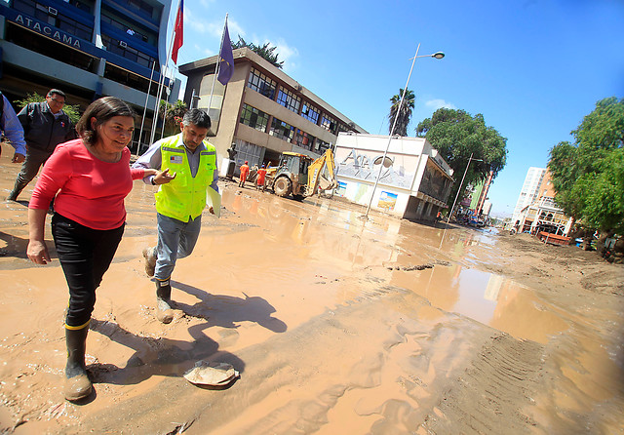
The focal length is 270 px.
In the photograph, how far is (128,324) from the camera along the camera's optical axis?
238 cm

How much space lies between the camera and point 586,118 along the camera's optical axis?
911 inches

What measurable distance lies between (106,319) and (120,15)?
3308cm

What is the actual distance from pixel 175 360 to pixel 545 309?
7.30 m

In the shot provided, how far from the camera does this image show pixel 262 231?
23.0 ft

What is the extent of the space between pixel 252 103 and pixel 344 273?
901 inches

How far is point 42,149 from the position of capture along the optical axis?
422 centimetres

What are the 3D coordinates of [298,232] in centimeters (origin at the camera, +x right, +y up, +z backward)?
(-38, -43, -789)

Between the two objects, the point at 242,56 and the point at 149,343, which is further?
the point at 242,56

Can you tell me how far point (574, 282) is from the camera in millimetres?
9836

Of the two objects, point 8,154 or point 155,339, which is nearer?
point 155,339

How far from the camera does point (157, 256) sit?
2.79 meters

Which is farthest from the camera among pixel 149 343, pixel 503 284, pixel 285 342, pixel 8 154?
pixel 8 154

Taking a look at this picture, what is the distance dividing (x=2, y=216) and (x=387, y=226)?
15014 mm

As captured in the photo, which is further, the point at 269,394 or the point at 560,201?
the point at 560,201

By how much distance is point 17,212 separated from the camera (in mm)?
4375

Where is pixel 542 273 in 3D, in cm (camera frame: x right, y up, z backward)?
(877, -213, -1045)

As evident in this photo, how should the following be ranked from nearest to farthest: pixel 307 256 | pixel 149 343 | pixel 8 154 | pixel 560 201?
1. pixel 149 343
2. pixel 307 256
3. pixel 8 154
4. pixel 560 201

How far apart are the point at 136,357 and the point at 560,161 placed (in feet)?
113

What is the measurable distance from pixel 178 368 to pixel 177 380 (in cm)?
13

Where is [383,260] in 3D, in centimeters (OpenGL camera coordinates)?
(183, -111, -702)

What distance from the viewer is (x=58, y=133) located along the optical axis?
4.25 m

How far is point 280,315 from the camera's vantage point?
3105mm
